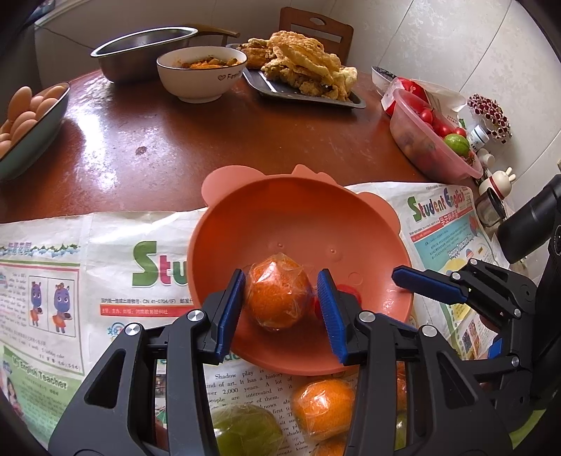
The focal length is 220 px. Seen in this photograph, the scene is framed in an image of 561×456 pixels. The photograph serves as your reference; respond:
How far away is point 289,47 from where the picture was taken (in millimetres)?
249

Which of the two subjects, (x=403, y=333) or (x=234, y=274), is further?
(x=234, y=274)

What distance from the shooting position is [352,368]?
121 millimetres

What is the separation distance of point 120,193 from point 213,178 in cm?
8.7

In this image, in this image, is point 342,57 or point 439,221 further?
point 342,57

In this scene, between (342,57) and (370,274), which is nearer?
(370,274)

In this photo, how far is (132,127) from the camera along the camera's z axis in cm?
18.2

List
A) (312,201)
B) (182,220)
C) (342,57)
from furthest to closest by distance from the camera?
(342,57) → (312,201) → (182,220)

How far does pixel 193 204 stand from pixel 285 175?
0.073 metres

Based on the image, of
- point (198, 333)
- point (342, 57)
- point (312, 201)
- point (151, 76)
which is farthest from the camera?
point (342, 57)

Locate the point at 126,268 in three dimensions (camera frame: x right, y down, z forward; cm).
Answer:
(-10.1, 2.9, 11.4)

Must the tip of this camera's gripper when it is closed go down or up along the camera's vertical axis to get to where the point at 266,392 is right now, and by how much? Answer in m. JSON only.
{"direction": "down", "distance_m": 0.068}

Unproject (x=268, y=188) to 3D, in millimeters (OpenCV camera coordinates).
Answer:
(-8, -26, 153)

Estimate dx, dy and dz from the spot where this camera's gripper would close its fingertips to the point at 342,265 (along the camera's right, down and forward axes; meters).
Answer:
(0.048, -0.004, 0.028)

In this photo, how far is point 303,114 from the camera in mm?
265

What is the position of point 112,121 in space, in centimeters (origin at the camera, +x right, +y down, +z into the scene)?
(-20.4, -12.6, 18.1)

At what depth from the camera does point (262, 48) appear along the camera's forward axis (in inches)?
12.28

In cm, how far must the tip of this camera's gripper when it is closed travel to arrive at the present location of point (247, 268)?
2.3

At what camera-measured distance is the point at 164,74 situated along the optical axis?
0.561 feet

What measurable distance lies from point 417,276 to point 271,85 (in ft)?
1.064

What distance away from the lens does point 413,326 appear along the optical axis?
0.488 feet

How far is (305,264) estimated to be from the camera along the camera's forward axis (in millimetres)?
151

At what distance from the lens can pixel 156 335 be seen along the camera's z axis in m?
0.068

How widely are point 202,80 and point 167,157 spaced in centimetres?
9.5

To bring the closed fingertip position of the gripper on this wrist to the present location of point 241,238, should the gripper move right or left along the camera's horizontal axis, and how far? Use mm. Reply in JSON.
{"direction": "left", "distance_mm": 25}

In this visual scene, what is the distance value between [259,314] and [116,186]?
0.519ft

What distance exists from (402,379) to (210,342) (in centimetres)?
12.5
